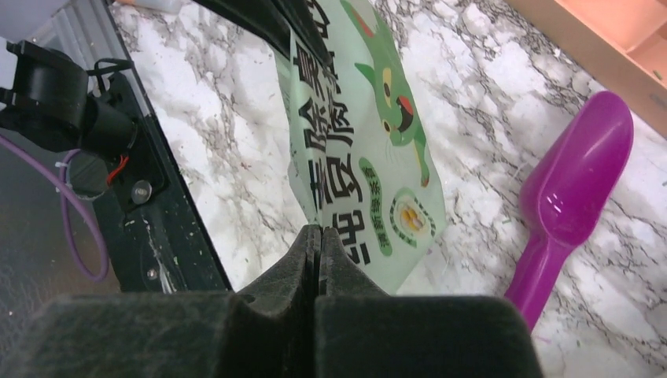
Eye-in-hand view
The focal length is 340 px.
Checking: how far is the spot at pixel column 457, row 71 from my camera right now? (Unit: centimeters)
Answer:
about 34.2cm
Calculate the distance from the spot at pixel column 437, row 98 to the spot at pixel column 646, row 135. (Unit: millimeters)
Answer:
about 176mm
